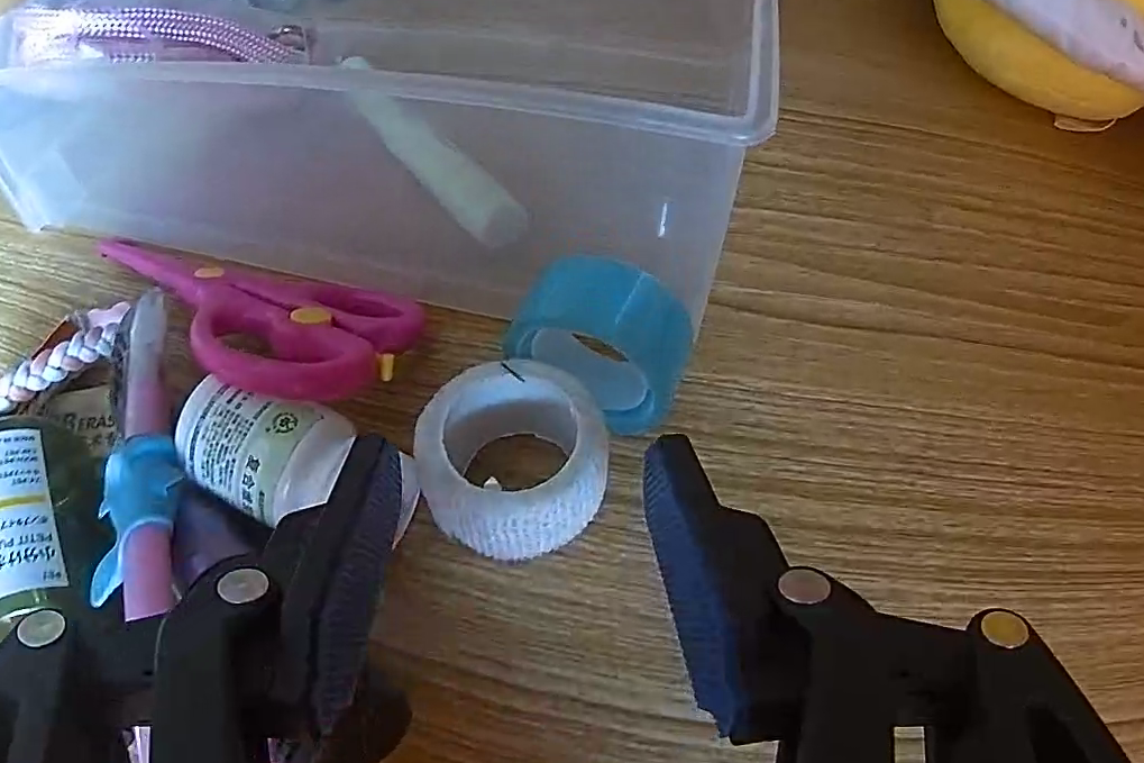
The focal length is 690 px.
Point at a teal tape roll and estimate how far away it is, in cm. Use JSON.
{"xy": [607, 301], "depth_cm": 14.4}
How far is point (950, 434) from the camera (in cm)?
15.0
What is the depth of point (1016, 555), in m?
0.126
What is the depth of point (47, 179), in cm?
20.6
